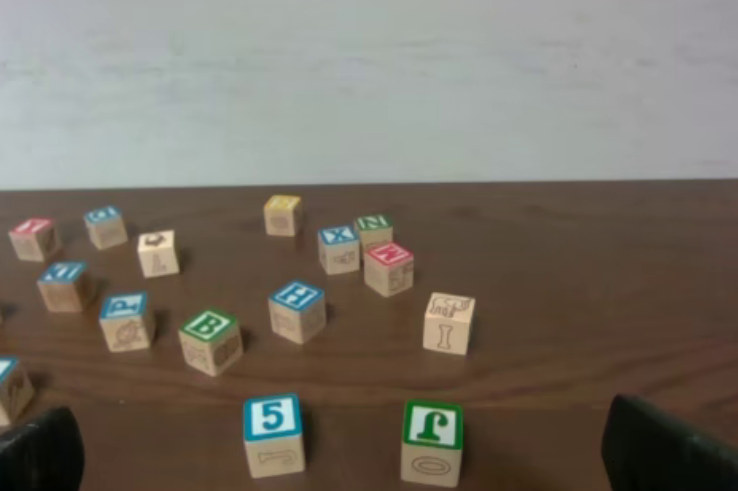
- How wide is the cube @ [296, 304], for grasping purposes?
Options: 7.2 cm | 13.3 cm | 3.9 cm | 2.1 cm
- 3.9 cm
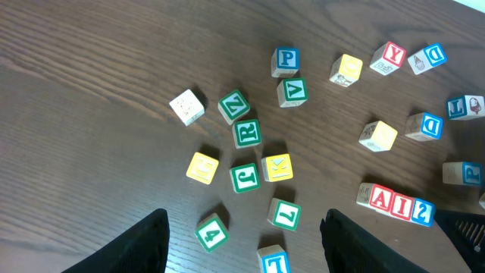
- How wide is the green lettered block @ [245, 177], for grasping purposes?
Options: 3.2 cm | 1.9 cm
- 3.2 cm
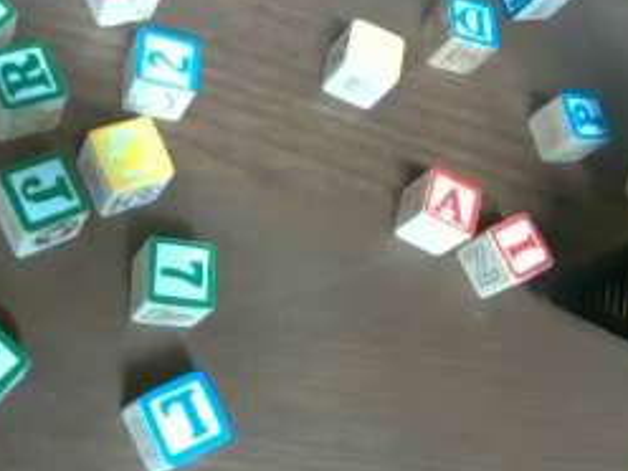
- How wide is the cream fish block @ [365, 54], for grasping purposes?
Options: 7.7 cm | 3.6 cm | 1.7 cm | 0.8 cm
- 3.6 cm
